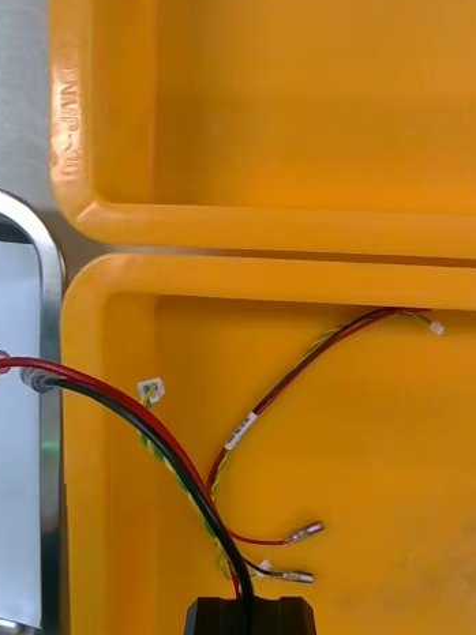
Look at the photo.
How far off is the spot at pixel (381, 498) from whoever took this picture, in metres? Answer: Close to 0.265 m.
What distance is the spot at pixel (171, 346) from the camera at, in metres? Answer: Depth: 0.270 m.
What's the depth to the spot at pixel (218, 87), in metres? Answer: Around 0.256 m.
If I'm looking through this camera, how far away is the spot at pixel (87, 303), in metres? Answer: Estimated at 0.205 m.
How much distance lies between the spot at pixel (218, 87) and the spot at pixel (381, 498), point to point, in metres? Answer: Around 0.214 m.
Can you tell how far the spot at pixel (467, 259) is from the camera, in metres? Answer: I'd estimate 0.189 m.
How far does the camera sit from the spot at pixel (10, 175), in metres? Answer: Roughly 0.273 m.
